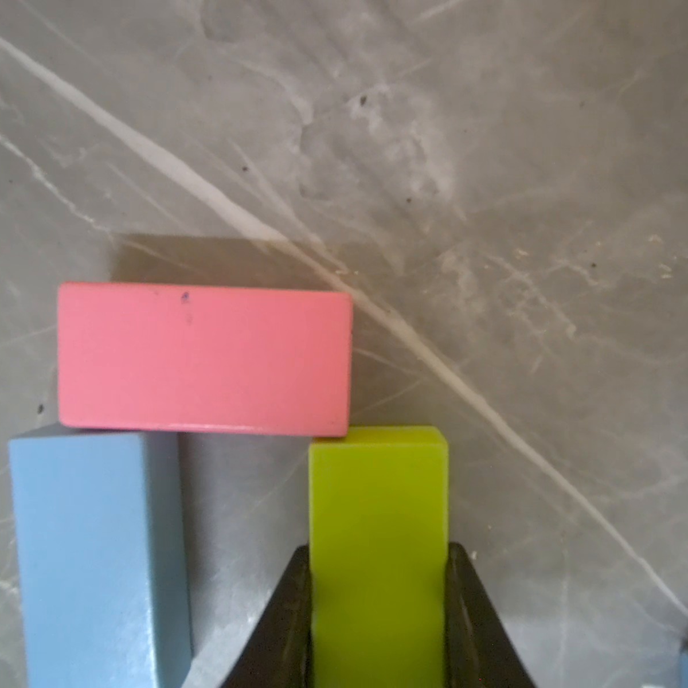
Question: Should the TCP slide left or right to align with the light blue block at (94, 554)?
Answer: Left

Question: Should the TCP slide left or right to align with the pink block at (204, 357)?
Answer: Left

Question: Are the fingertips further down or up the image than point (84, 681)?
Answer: Up

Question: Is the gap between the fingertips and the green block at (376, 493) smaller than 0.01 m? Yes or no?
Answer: No

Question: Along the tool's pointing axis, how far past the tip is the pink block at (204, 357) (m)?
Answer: 0.007 m

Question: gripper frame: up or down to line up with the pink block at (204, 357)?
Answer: Up

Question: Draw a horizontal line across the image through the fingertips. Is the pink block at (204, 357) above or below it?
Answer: Above

